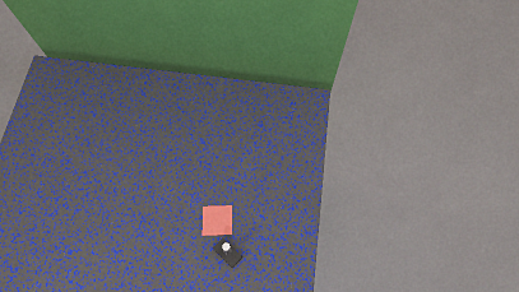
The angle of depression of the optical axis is 67°.
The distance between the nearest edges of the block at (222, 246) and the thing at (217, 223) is 1.0 cm.
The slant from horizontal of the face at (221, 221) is 0°.
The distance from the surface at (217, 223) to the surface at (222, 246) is 10.0 cm.
